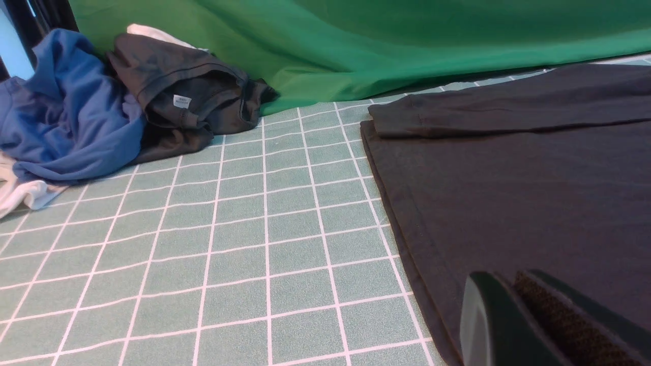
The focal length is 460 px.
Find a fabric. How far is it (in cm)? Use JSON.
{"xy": [71, 117], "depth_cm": 51.4}
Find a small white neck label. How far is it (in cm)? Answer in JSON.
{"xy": [181, 100], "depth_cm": 53.5}
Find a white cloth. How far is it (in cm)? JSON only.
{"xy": [34, 192], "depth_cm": 47.0}
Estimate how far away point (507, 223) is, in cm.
36.0
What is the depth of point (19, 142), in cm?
49.1
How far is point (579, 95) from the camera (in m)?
0.525
